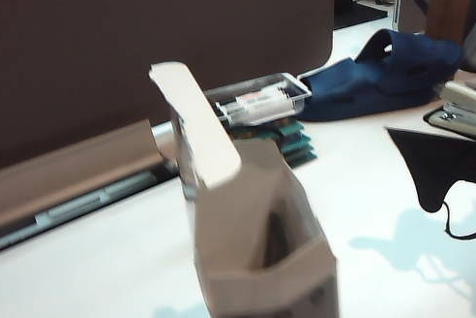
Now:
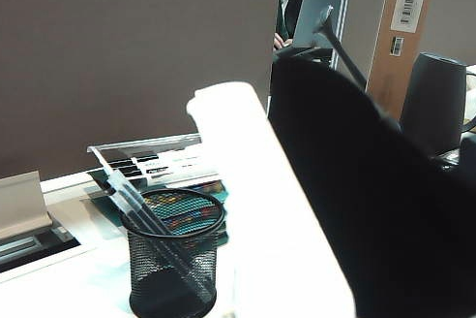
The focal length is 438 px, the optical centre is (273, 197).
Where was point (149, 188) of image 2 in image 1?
[231, 126]
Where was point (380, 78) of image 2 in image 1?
[441, 0]
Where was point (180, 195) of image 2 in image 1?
[255, 130]
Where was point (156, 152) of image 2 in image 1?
[235, 96]
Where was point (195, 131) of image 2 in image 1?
[263, 75]
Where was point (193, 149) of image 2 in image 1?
[266, 90]
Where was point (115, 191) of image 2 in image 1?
hidden
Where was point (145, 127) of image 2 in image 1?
[225, 75]
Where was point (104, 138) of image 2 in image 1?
hidden
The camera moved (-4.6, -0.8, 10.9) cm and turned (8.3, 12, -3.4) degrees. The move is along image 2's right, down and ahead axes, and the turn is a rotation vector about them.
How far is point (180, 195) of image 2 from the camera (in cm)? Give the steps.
Same point in image 1: (255, 130)
Lens distortion: small
Without the rotation = (255, 130) rotated by (-8.3, -12, 3.4) degrees = (164, 189)
Shift in x = 164 - 180 = -16 px
Pixels from centre = 164 - 273 = -109 px
Depth = (focal length * move right - pixels from centre * move ahead) / shift = (438 * (-4.6) - (-109) * 10.9) / (-16) = (-2014.8 - (-1188.1)) / (-16) = -826.7 / (-16) = 51.7 cm
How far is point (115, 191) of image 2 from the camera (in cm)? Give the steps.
Same point in image 1: hidden, so can't triangulate
Depth by eye ≈ 38.3 cm
